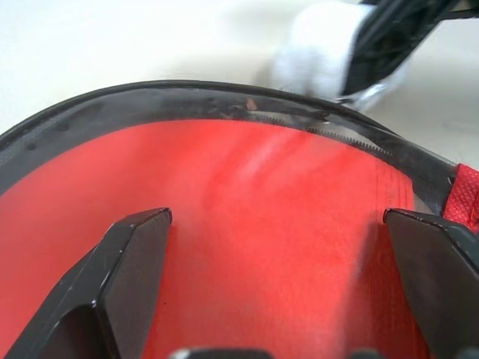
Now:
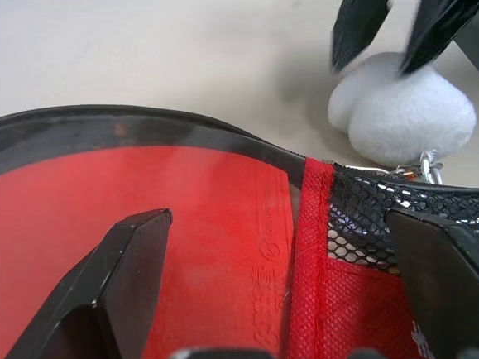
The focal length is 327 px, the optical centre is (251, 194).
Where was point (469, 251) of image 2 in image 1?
on the gripper
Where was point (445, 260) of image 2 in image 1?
on the gripper
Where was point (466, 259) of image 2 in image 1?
on the gripper
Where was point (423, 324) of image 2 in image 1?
on the gripper
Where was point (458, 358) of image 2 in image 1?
on the gripper
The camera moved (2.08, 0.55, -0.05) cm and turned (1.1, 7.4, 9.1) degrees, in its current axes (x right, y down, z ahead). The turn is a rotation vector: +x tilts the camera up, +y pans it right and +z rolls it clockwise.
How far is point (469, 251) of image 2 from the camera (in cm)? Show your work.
Same point in image 1: it moves with the camera, so can't triangulate
Depth by eye ≈ 6.6 cm
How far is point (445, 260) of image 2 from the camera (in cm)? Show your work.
Same point in image 1: it moves with the camera, so can't triangulate
Depth by eye ≈ 7.0 cm
